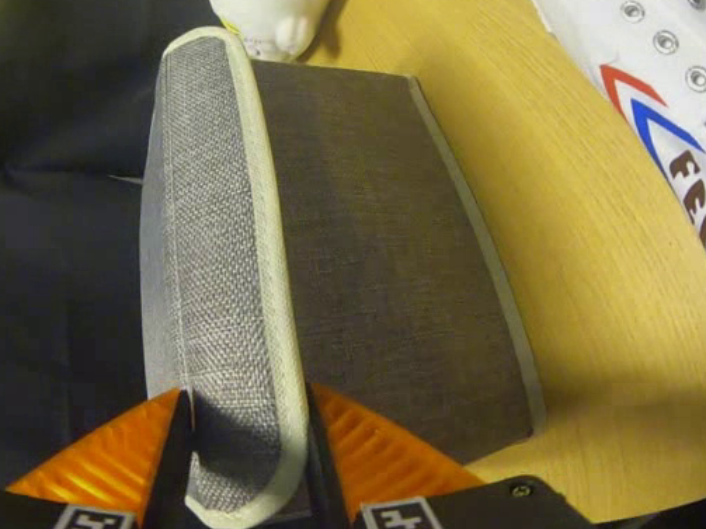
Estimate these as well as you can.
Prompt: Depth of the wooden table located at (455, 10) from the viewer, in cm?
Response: Around 26.5 centimetres

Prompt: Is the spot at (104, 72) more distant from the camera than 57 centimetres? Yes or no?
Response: Yes

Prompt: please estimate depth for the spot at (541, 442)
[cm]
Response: Around 24.8 centimetres

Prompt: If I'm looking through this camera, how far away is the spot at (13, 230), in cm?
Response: Around 84.1 centimetres

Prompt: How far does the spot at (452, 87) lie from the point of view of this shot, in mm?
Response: Around 288 millimetres

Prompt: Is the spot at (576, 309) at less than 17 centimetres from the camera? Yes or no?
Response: No

